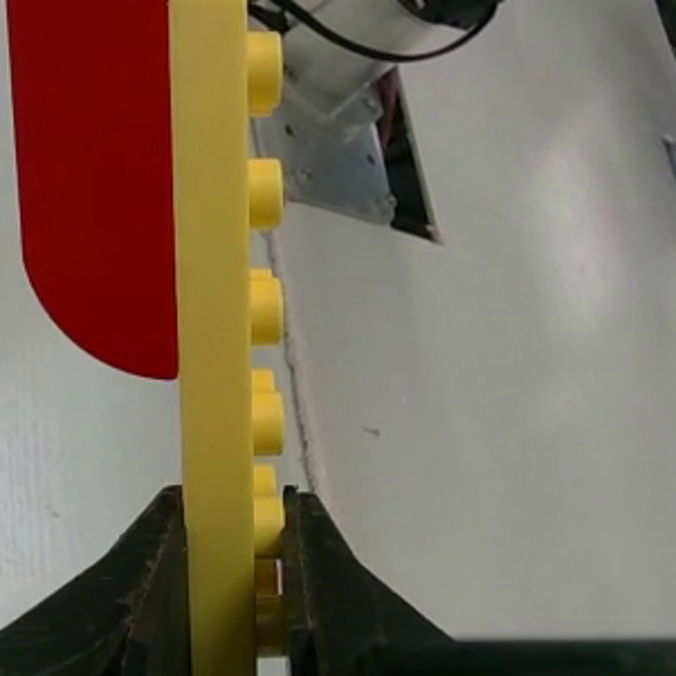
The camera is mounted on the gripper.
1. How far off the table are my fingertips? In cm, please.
I'd estimate 16.4cm.
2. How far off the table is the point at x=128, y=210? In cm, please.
Its height is 19.7cm.
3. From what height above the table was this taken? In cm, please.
The camera is at 28.1cm.
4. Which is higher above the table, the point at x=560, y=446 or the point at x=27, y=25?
The point at x=27, y=25 is higher.
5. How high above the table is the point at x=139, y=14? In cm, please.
It's 21.0cm up.
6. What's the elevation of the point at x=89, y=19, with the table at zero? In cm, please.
It's 20.6cm up.
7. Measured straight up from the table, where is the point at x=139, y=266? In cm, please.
Its height is 19.4cm.
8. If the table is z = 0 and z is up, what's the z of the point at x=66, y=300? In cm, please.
Its height is 18.6cm.
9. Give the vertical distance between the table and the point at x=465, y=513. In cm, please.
Its height is 0.0cm.
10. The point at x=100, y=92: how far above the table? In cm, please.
Its height is 20.2cm.
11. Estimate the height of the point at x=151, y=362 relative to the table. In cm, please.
It's 18.8cm up.
